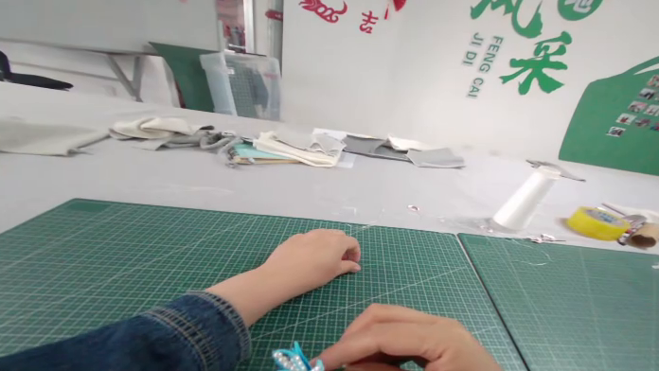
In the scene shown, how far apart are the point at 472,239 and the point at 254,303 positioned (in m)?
0.401

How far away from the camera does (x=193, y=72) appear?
2284 mm

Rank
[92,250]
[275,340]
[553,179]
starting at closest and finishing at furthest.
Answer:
[275,340] < [92,250] < [553,179]

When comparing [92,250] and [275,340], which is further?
[92,250]

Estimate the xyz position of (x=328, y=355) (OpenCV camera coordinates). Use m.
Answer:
(-0.001, 0.128, 0.154)

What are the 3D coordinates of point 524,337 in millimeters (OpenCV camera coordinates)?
(227, 235, 278)

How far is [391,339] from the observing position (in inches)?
5.87

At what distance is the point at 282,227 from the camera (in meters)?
0.488

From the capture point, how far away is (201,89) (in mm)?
2391

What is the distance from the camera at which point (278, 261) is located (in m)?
0.298

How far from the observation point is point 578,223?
572mm

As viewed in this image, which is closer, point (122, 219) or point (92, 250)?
point (92, 250)

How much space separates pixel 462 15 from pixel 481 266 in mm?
2916

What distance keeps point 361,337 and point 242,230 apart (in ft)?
1.149

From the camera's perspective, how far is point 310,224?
506 mm

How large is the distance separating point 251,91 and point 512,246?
2499mm

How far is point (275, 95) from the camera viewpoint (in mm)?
2962

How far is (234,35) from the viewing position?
3.184 meters

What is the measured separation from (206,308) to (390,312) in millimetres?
144

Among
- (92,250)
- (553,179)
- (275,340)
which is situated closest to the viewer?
(275,340)

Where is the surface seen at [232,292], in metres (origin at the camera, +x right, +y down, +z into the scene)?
(-0.082, 0.125, 0.262)

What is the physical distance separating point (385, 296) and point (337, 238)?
0.372 feet
